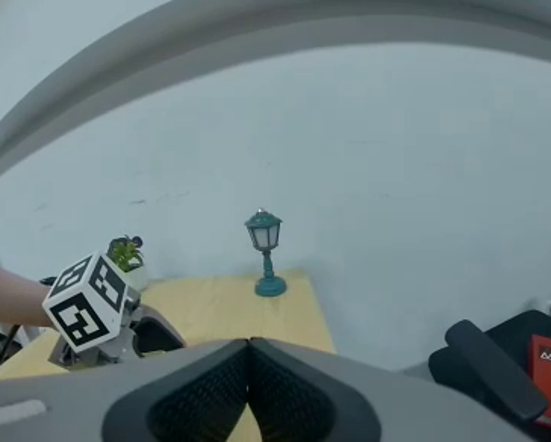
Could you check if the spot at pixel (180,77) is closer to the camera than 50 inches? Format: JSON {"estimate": true}
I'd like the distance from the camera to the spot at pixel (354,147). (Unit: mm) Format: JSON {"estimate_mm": 574}
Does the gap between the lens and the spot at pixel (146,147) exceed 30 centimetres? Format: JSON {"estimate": true}
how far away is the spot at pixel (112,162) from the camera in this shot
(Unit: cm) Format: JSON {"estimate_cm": 64.9}
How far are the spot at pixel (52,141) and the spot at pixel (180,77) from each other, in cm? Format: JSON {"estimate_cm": 65.1}
